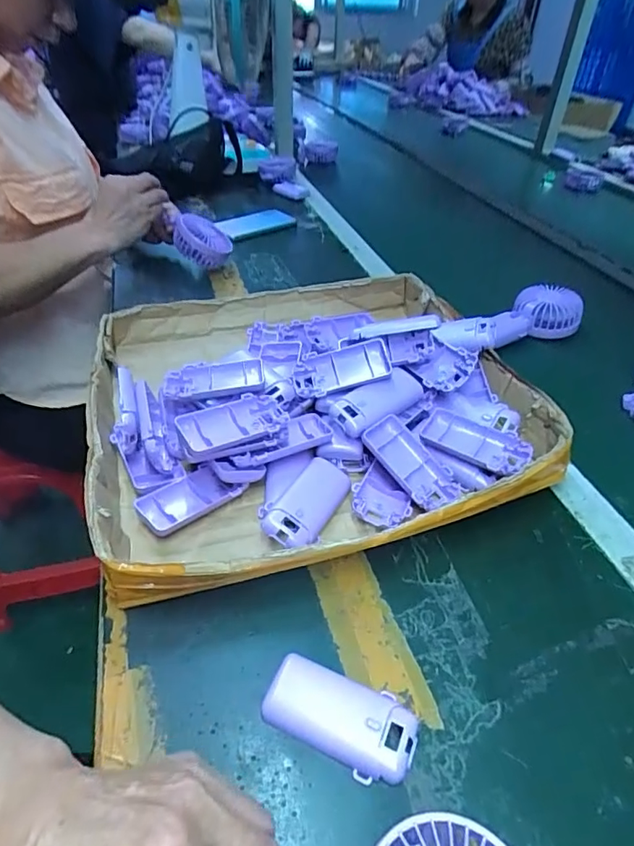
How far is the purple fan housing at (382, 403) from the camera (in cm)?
47.2
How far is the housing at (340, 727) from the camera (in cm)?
31.2
